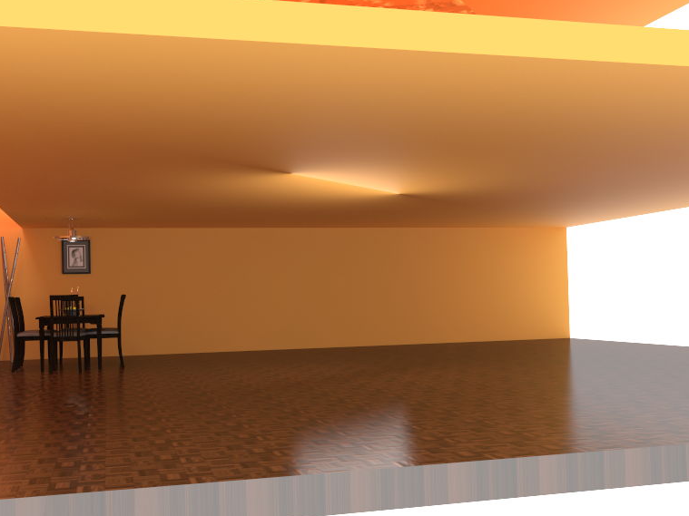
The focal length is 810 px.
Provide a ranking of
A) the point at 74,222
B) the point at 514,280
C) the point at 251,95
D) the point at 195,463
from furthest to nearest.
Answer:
the point at 514,280, the point at 74,222, the point at 251,95, the point at 195,463

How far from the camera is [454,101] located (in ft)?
14.0

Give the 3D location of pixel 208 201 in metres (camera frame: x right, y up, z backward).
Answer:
(-1.39, 0.57, -8.18)

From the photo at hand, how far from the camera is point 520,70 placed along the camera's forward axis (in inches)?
147

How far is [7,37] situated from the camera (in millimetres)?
3041

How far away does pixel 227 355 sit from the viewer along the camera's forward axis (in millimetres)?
10168

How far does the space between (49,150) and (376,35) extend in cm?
282

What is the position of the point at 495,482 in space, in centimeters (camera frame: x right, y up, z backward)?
(63, -94, -337)

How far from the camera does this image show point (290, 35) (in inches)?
127

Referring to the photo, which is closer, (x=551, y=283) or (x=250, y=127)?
(x=250, y=127)

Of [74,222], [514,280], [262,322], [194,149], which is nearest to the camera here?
[194,149]

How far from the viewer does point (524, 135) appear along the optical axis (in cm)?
525

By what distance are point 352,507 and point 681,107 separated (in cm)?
296

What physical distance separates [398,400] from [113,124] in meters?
2.54

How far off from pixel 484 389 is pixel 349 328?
5.72 m

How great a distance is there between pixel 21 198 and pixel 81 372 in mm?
1857

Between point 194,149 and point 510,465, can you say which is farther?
point 194,149

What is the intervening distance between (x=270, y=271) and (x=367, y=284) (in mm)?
1430

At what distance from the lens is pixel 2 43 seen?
3.11 m

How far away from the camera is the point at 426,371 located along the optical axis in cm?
746

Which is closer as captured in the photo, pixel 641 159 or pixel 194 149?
pixel 194 149

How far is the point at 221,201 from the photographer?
323 inches

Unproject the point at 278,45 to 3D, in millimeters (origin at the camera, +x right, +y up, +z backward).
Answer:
(-267, 853, -3254)
